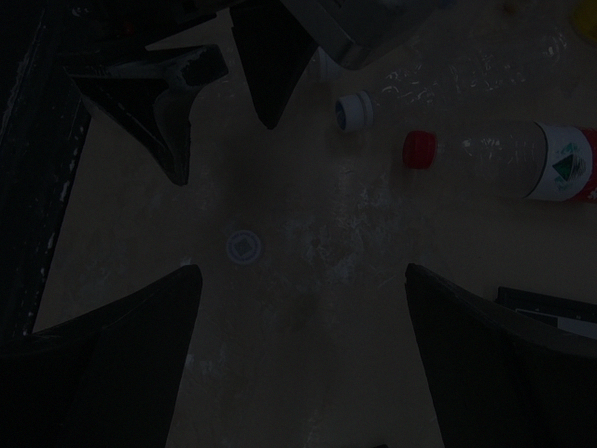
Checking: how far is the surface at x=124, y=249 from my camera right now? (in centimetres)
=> approx. 30.3 centimetres
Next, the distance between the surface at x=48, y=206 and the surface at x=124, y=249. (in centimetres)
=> approx. 7.4 centimetres
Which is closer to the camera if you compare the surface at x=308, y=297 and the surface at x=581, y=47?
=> the surface at x=308, y=297
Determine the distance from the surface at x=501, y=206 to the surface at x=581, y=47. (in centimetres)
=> approx. 21.0 centimetres
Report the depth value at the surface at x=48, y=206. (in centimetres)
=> approx. 30.3 centimetres
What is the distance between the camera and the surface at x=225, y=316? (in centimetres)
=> approx. 29.7 centimetres
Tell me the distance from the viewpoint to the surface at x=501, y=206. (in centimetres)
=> approx. 33.6 centimetres
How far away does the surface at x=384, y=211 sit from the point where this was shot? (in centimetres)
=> approx. 32.6 centimetres
